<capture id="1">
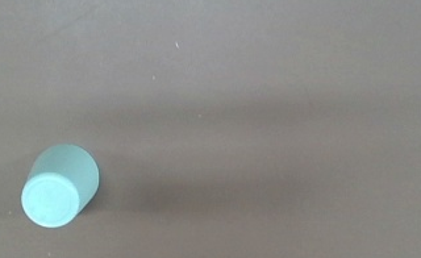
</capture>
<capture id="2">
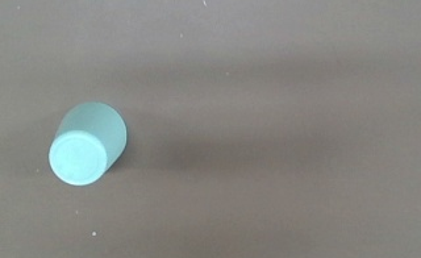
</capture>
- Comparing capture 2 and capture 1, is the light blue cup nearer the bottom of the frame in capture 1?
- yes
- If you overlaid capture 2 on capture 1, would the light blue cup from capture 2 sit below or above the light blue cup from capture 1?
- above
